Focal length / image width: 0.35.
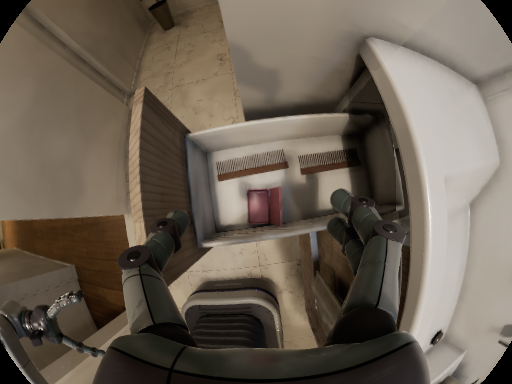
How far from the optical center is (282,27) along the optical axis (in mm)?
117

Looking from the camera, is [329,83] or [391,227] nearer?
[391,227]

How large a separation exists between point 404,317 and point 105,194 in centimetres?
121.9

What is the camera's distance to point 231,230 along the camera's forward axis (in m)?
0.363

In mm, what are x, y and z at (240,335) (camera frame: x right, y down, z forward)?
(-57, 532, 510)

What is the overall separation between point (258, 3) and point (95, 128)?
1113mm

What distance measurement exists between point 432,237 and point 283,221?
281 mm

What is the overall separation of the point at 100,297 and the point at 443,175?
6.493ft

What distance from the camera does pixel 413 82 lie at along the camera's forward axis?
0.354ft

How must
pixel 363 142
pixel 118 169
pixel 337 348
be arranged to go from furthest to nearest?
1. pixel 118 169
2. pixel 363 142
3. pixel 337 348

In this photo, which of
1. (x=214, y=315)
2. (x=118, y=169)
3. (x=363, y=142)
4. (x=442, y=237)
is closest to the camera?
(x=442, y=237)

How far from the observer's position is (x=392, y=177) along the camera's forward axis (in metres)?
0.275

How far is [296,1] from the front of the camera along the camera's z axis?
0.085 meters

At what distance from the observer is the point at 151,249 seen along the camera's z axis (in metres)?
0.080

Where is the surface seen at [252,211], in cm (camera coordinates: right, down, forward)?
(-0.7, 4.0, 36.2)

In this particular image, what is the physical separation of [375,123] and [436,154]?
23.2cm

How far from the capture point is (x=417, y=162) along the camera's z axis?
109mm

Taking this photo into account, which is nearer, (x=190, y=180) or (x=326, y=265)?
(x=190, y=180)

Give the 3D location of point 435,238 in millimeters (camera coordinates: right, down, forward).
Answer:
(162, 42, 99)

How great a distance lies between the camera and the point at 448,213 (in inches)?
7.18

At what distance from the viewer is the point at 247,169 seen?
366mm

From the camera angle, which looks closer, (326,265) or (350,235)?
(350,235)

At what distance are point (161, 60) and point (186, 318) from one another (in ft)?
5.799
